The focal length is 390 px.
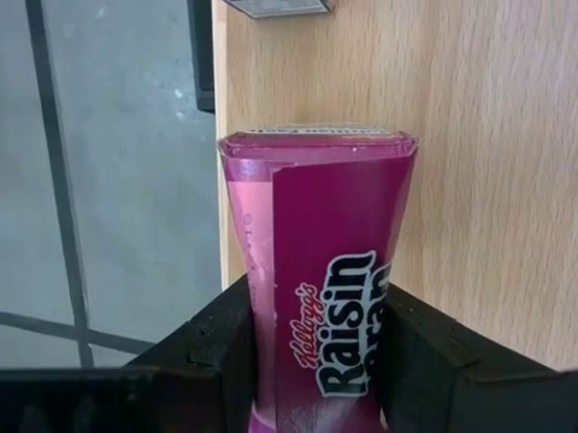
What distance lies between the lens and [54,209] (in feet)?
5.007

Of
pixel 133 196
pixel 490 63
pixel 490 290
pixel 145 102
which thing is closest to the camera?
pixel 490 63

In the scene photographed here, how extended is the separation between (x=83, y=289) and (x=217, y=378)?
5.799 feet

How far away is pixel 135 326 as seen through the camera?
1.554 m

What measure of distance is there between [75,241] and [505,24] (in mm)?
1676

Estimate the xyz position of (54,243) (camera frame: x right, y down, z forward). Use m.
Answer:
(-0.968, 0.112, 1.568)

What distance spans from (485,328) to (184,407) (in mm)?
192

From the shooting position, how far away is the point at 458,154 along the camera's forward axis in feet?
0.594

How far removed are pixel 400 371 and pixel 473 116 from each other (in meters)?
0.138

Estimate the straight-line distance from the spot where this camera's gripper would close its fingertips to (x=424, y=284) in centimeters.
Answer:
10.9

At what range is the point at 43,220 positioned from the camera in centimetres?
155.6

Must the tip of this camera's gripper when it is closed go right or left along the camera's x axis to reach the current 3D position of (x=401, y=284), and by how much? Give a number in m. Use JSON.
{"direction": "right", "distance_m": 0.051}

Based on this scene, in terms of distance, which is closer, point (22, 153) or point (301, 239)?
point (301, 239)

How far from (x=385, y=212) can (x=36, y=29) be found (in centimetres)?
172.0

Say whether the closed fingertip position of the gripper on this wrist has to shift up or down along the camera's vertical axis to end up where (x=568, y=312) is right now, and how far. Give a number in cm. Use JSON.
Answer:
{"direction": "down", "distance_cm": 2.5}

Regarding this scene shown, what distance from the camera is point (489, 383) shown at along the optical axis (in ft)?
0.166

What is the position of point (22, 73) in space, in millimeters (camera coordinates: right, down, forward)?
(-1000, -535, 1419)

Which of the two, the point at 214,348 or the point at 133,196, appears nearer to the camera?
the point at 214,348

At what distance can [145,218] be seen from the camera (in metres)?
1.415

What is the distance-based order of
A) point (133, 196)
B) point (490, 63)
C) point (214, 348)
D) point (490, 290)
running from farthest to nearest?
1. point (133, 196)
2. point (490, 290)
3. point (490, 63)
4. point (214, 348)

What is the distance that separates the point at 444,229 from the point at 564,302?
2.48 inches

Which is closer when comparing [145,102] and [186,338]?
[186,338]

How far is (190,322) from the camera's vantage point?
73 mm

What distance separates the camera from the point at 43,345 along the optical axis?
68.44 inches

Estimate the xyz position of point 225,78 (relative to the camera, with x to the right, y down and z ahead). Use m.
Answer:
(-0.033, -0.072, 0.202)

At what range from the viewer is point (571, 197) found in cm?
17.3

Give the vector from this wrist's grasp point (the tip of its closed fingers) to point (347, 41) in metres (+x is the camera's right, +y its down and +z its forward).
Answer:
(0.021, -0.101, 0.072)
